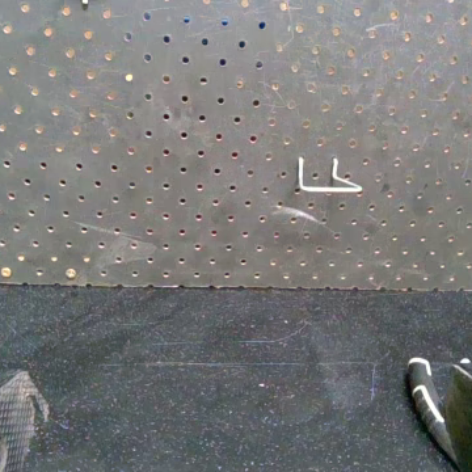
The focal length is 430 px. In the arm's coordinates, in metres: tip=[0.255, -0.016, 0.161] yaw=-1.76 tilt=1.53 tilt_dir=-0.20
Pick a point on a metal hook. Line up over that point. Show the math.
Metal hook: pixel (352, 189)
Spot straight below the gripper: below the image
Error right in the image: about 0.087 m
Error up in the image: about 0.251 m
Image right, in the arm's axes = (cos(yaw), sin(yaw)) = (cos(-1.76), sin(-1.76)) = (-0.188, -0.982)
Image up, in the arm's axes = (-sin(yaw), cos(yaw)) = (0.982, -0.188)
Move = error right * image right + error up * image up = 0.087 * (-0.188, -0.982) + 0.251 * (0.982, -0.188) = (0.230, -0.133) m
Goal = tip + move = (0.255, -0.016) + (0.230, -0.133) = (0.485, -0.149) m
Length of the move = sqrt(0.230^2 + (-0.133)^2) = 0.266 m
Lined up before moving (within 0.02 m)? 0.266 >= 0.02, so no
